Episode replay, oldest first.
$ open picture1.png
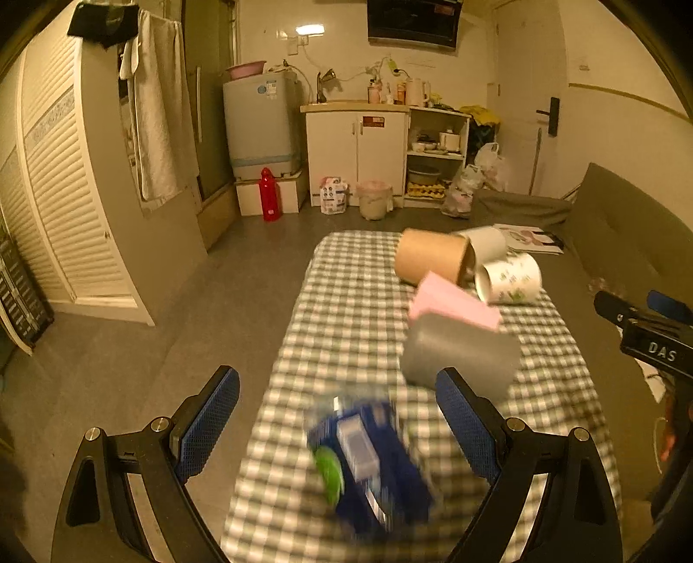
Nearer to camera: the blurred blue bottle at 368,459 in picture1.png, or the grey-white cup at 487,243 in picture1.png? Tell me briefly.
It looks like the blurred blue bottle is nearer.

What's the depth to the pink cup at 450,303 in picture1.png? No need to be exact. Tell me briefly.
10 inches, roughly.

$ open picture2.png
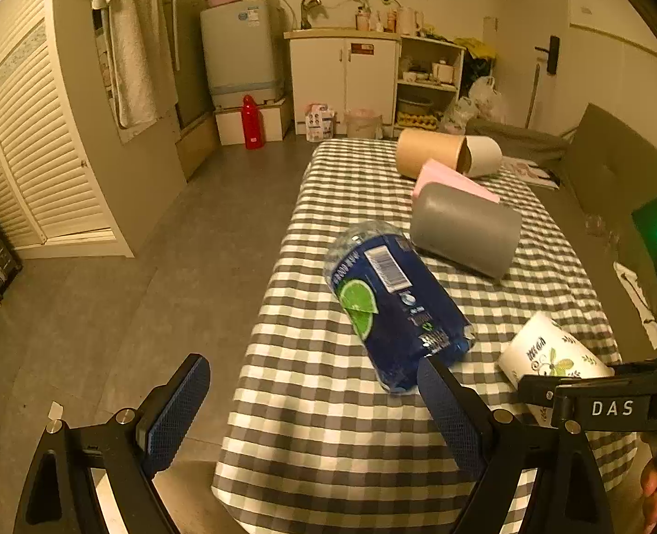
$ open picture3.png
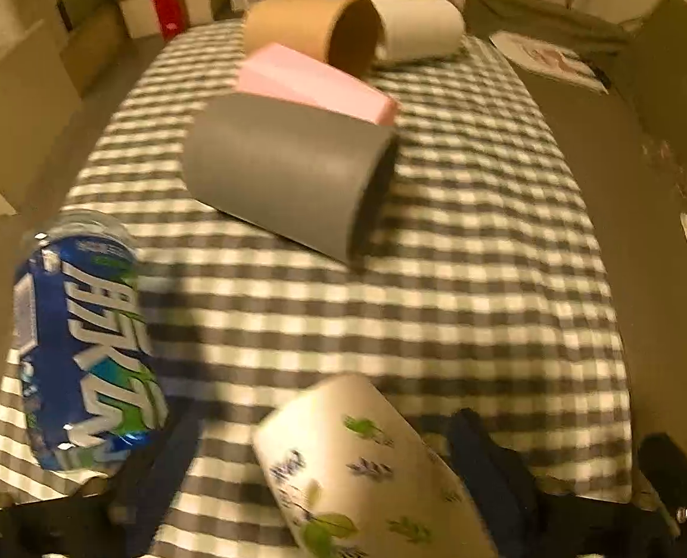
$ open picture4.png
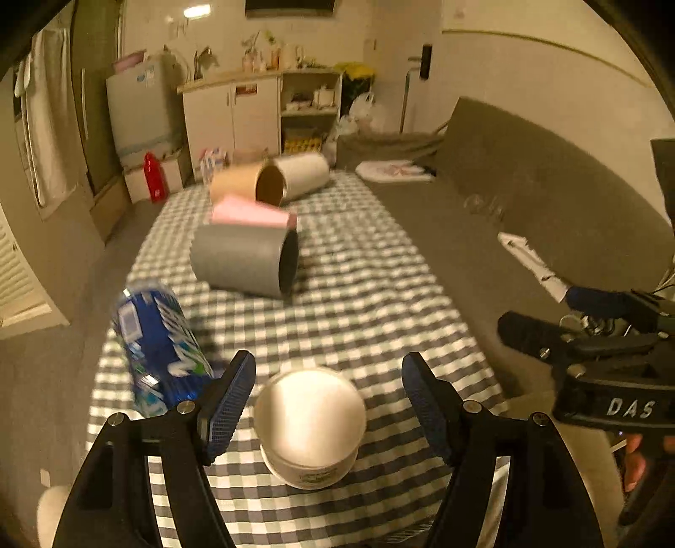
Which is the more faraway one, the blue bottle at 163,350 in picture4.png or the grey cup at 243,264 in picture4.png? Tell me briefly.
The grey cup is the more distant one.

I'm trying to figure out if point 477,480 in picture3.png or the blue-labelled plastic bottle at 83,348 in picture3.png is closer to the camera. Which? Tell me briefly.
I'd say point 477,480 in picture3.png.

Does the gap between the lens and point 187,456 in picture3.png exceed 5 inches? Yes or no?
No.

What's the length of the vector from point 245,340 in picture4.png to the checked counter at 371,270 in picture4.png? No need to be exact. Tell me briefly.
6 inches or so.

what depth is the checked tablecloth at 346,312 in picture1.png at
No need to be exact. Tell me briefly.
It's 13 inches away.

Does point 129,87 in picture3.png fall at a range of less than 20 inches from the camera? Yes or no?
No.

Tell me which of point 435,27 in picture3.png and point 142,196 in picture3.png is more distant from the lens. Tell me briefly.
The more distant is point 435,27 in picture3.png.

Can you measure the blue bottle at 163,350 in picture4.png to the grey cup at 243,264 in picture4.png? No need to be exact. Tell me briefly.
They're about 4 inches apart.

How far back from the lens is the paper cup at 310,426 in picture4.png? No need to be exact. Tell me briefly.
4 inches or so.

